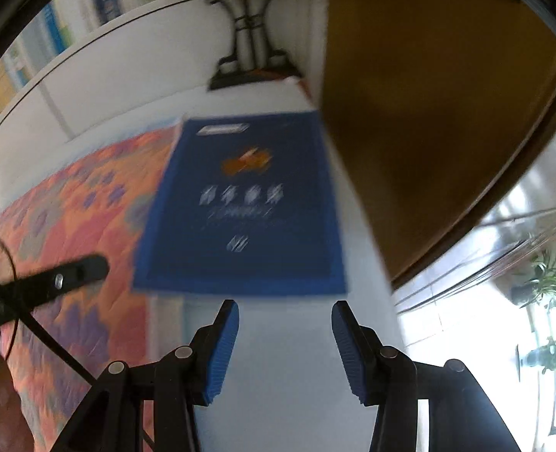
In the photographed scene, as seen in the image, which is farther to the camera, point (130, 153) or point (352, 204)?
point (130, 153)

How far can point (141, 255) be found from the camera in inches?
6.58

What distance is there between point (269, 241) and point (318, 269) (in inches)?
1.71

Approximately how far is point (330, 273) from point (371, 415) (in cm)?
11.3

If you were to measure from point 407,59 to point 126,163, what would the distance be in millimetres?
303

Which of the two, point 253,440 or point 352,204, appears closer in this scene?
point 253,440

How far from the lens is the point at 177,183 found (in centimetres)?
20.8

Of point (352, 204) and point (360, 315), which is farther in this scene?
point (352, 204)

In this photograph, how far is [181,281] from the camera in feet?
0.526

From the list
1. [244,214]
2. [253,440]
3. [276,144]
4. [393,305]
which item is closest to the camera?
[253,440]

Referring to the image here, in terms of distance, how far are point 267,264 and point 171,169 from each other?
5.50 inches

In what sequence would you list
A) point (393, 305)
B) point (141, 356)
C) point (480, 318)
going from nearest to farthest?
point (141, 356), point (393, 305), point (480, 318)

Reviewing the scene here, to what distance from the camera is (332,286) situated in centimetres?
16.5

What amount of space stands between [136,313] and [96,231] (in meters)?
0.100

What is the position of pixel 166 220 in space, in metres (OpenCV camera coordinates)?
(-0.093, -0.006, 0.184)

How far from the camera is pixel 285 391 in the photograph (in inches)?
5.12

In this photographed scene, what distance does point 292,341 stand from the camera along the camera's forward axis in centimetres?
14.8

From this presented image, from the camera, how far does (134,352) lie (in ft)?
0.441

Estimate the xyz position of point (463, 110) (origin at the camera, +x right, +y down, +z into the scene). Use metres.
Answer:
(0.109, -0.073, 0.097)

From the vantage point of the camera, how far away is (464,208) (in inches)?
4.88

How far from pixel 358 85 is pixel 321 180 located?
130 millimetres

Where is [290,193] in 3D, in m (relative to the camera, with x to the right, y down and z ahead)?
(0.011, -0.028, 0.208)

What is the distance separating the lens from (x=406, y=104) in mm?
152
